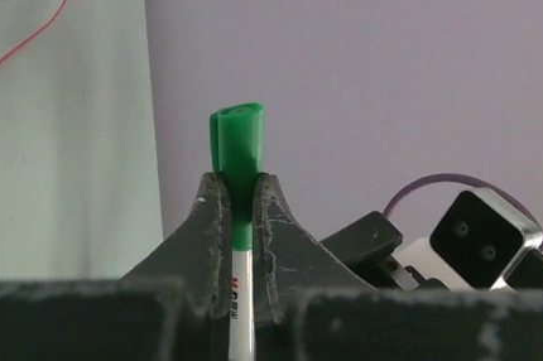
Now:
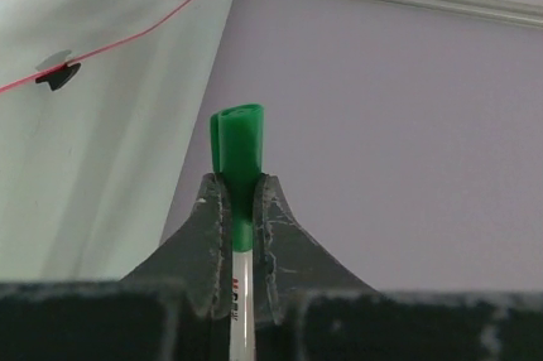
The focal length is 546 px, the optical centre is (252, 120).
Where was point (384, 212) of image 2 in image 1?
[356, 102]
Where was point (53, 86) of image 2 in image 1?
out of view
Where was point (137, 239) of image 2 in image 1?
[134, 214]
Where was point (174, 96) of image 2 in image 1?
[117, 71]
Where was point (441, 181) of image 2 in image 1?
[398, 53]
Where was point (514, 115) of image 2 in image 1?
out of view
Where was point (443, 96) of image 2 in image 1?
out of view
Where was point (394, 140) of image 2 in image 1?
[342, 32]
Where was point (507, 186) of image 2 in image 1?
[460, 34]
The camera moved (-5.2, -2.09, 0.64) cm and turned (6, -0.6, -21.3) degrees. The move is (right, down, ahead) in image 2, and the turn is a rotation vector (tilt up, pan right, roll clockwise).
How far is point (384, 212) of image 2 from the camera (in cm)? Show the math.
Match in image 1: (356, 102)
Lens distortion: small
With the camera's turn undone = (356, 102) rotated by (-6, 0.6, 21.3) degrees = (351, 198)
Parallax in x = 351 - 384 = -33 px
Pixels from centre = 351 - 252 = 99 px
Depth = (focal length × move right - pixels from centre × move ahead) / parallax = (546 × (-5.2) - 99 × 0.64) / (-33) = (-2839.2 - 63.36) / (-33) = -2902.56 / (-33) = 88.0 cm
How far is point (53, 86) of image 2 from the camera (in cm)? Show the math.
Match in image 1: out of view, so can't triangulate
Depth ≈ 45.1 cm
